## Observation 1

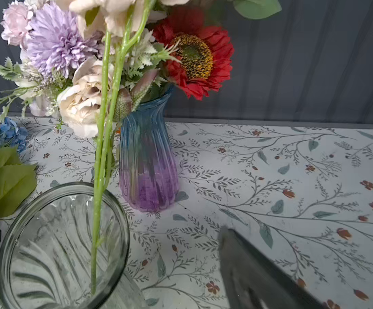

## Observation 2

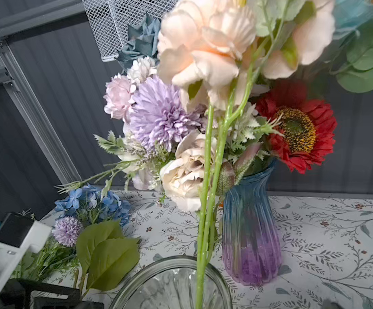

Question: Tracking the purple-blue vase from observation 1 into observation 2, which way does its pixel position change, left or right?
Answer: right

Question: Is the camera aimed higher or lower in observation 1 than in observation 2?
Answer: lower

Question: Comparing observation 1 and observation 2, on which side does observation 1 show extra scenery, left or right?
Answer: right

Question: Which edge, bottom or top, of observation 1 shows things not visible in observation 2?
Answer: bottom

